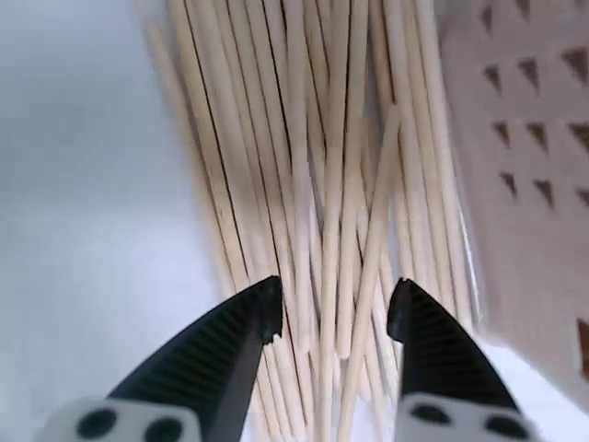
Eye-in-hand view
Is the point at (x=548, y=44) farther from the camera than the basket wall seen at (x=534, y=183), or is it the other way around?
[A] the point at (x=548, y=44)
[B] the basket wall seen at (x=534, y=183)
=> B
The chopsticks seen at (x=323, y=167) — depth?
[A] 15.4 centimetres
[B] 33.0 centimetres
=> A
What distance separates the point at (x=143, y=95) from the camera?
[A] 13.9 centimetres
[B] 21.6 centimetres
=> A
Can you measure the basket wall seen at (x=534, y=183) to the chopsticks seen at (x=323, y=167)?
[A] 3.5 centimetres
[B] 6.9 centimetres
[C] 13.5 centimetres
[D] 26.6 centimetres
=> B
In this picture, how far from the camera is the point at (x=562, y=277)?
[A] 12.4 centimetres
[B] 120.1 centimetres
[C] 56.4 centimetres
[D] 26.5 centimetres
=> A
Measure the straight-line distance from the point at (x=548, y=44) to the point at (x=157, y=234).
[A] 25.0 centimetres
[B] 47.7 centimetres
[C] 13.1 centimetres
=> C
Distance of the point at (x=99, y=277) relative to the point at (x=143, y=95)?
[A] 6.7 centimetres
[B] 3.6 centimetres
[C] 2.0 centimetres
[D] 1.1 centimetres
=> A
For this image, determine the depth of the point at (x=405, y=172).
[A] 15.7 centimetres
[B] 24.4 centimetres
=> A
